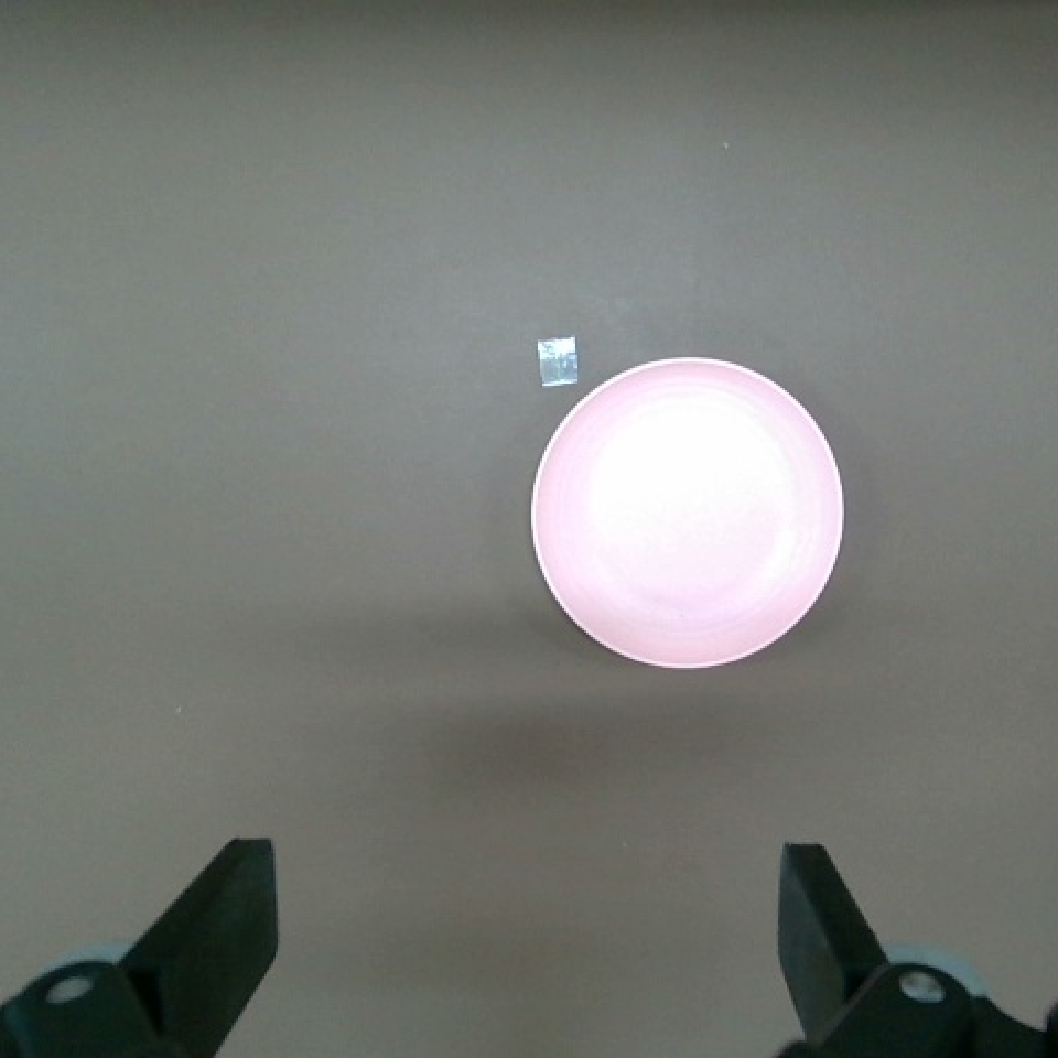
How much is the width of the pink plate?
Answer: roughly 19.6 cm
